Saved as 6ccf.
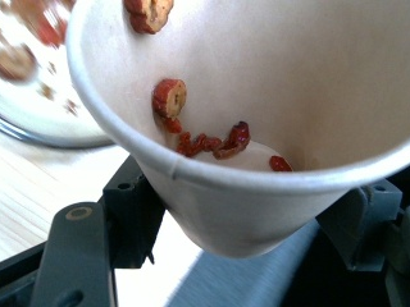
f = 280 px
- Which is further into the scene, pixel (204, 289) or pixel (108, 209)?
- pixel (204, 289)
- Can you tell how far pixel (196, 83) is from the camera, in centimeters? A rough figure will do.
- 10 cm
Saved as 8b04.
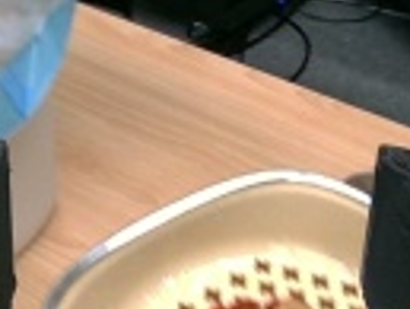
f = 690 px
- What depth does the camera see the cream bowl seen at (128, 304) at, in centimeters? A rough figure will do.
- 25 cm
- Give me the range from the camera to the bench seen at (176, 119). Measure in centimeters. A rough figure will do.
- 52 cm
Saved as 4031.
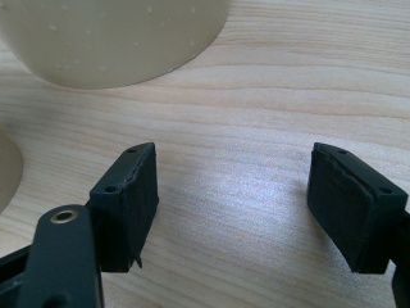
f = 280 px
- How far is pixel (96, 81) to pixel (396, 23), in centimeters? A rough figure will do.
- 16 cm
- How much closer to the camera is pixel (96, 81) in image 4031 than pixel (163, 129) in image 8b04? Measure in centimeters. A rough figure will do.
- 37 cm
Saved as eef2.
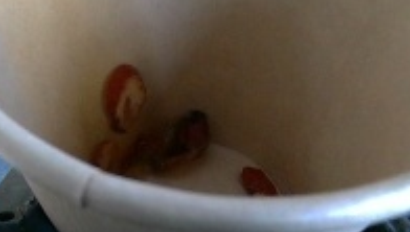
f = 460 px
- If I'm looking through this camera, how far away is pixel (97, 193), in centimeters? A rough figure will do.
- 4 cm
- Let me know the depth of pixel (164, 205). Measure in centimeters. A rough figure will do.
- 4 cm
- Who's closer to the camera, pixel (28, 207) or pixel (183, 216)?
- pixel (183, 216)
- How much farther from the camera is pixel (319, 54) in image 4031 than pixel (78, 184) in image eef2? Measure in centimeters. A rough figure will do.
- 10 cm
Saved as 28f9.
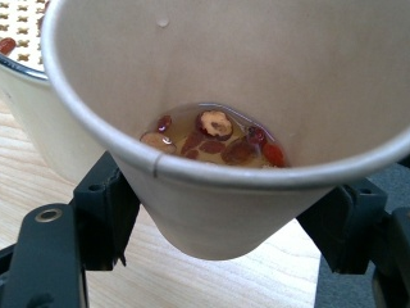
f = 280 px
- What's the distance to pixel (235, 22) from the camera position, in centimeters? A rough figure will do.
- 9 cm
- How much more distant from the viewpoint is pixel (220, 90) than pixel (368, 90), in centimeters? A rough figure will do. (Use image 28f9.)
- 4 cm
